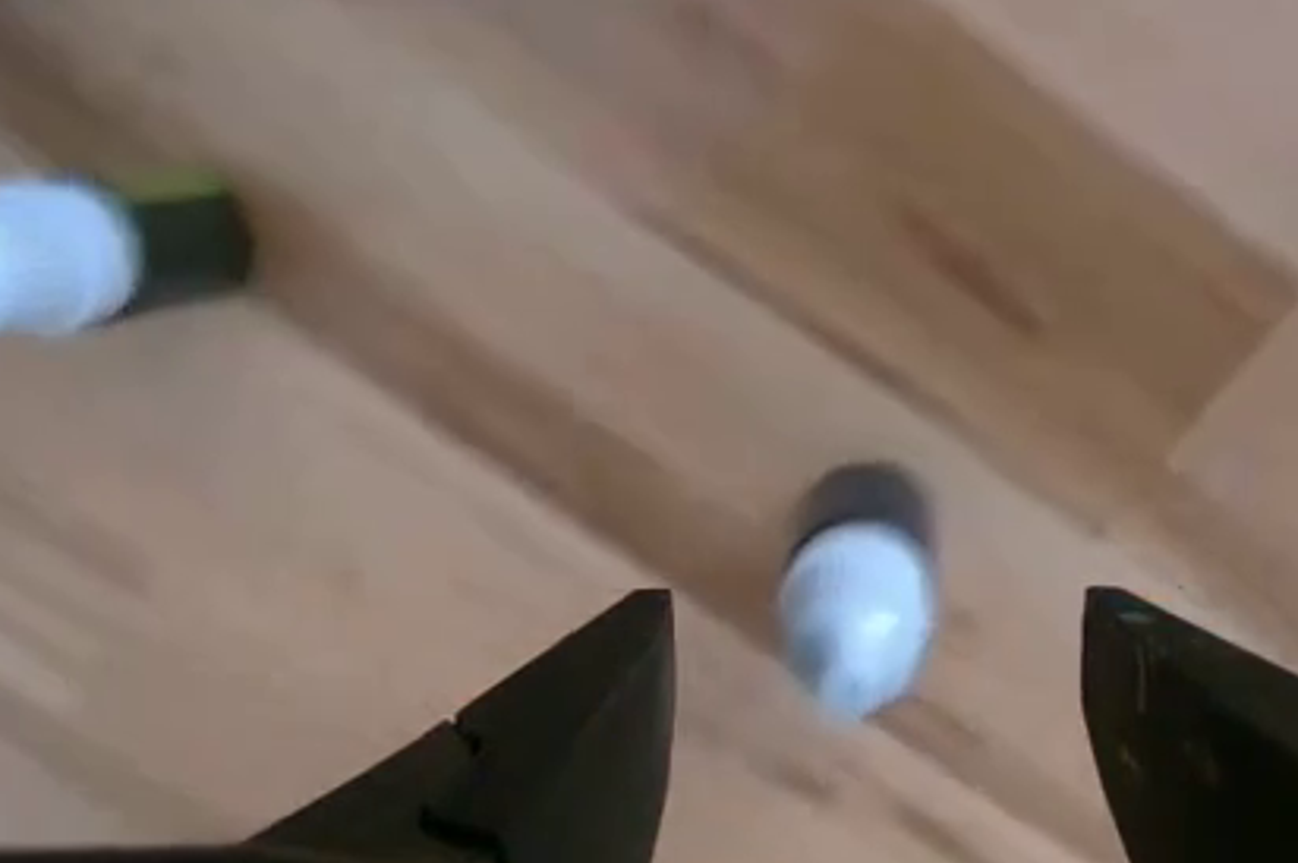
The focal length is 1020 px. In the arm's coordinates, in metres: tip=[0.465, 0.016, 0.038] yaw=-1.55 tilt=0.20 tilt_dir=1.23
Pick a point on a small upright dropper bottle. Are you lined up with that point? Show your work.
Small upright dropper bottle: pixel (852, 584)
Where the gripper would land: (890, 623)
Gap right in the image ≈ -0.004 m
Gap up in the image ≈ 0.003 m
Image right, in the arm's axes = (cos(yaw), sin(yaw)) = (cos(-1.55), sin(-1.55)) = (0.021, -1.000)
Image up, in the arm's axes = (-sin(yaw), cos(yaw)) = (1.000, 0.021)
Move = gap right × image right + gap up × image up = -0.004 × (0.021, -1.000) + 0.003 × (1.000, 0.021) = (0.003, 0.004) m
Target = tip + move = (0.465, 0.016) + (0.003, 0.004) = (0.468, 0.020) m
Length of the move = √(0.003² + 0.004²) = 0.005 m
Lined up (within 0.02 m)? 0.005 < 0.02, so yes
